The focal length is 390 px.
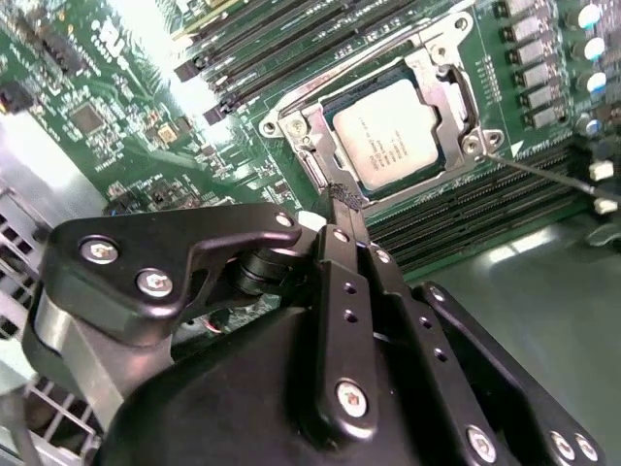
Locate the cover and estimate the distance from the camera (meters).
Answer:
[448,86], 0.167 meters

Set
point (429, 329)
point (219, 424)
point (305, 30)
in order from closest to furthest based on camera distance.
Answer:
1. point (219, 424)
2. point (429, 329)
3. point (305, 30)

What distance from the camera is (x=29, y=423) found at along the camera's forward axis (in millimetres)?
180

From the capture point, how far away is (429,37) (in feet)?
0.529

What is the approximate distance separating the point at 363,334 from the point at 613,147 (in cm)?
18.5

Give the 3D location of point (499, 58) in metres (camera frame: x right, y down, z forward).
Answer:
(0.084, -0.075, 0.168)

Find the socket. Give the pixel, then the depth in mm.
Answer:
(296, 127), 177 mm

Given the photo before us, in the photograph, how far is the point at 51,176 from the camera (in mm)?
208

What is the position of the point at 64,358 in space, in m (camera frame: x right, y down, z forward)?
(-0.047, 0.025, 0.074)

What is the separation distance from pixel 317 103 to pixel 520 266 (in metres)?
0.138

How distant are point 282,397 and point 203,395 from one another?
0.014 metres

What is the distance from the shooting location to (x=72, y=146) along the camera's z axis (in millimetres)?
187

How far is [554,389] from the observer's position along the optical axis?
0.150 meters

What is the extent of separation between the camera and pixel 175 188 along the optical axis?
19.9 cm

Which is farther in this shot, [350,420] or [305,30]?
[305,30]

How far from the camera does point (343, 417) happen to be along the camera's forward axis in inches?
2.38

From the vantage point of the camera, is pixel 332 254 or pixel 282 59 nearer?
pixel 332 254

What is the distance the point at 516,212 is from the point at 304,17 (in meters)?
0.146

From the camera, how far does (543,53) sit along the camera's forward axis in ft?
0.541

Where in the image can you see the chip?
(388, 131)
